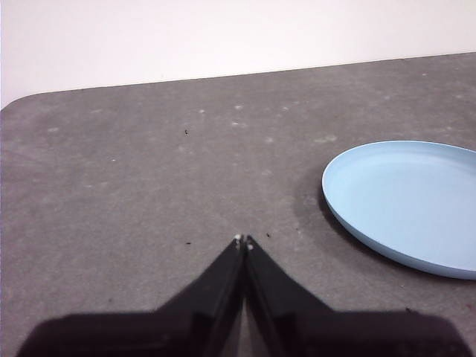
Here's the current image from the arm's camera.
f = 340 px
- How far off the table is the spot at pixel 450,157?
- Its height is 1.7 cm.
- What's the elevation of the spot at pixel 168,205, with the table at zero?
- It's 0.0 cm up.
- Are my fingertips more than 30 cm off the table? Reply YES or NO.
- NO
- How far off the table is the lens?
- The camera is at 21.3 cm.
